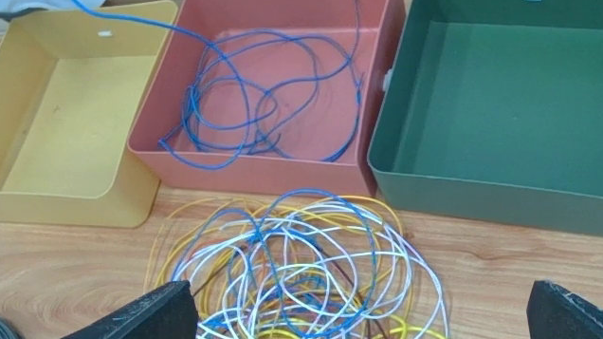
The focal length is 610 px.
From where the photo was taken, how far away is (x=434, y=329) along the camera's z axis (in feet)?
1.359

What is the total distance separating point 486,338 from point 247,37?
1.209ft

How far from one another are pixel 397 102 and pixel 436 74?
6.2 centimetres

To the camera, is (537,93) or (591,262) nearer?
(591,262)

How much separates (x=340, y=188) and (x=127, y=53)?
0.301m

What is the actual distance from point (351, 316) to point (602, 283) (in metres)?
0.174

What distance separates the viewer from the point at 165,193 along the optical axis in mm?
548

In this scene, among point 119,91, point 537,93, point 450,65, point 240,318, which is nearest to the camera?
point 240,318

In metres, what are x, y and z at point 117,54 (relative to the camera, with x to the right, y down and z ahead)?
(-0.185, -0.115, 0.658)

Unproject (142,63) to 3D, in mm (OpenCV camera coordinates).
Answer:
(-157, -104, 644)

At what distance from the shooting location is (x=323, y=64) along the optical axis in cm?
57.2

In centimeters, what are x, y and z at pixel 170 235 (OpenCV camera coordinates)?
(-10.9, 5.7, 52.4)

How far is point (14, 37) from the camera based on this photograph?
2.086ft

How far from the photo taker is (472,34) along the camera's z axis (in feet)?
1.766

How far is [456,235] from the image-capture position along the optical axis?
0.446 m

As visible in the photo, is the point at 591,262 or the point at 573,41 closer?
the point at 591,262

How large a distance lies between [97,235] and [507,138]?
0.357m

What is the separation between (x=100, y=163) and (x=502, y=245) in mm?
373

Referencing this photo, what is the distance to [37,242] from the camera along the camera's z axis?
0.564 meters

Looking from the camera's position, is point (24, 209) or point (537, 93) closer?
point (537, 93)

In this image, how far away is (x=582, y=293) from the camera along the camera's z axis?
395 mm

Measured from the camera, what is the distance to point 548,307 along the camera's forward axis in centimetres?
12.5

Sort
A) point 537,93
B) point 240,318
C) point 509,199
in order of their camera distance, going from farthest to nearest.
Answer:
point 537,93 > point 240,318 > point 509,199
